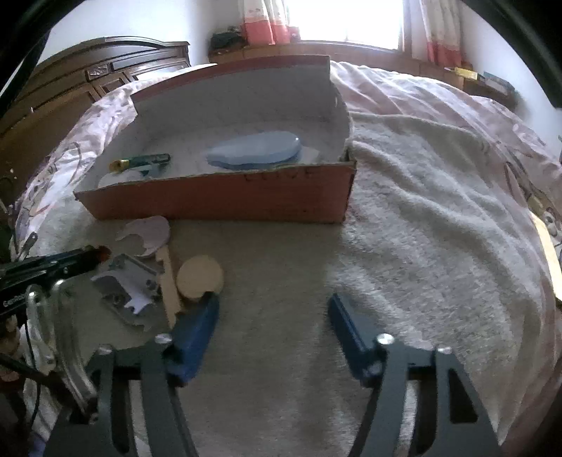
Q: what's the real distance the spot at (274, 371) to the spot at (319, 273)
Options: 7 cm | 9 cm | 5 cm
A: 7 cm
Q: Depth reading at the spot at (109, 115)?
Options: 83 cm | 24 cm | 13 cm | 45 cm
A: 45 cm
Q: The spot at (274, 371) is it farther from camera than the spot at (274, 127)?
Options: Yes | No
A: No
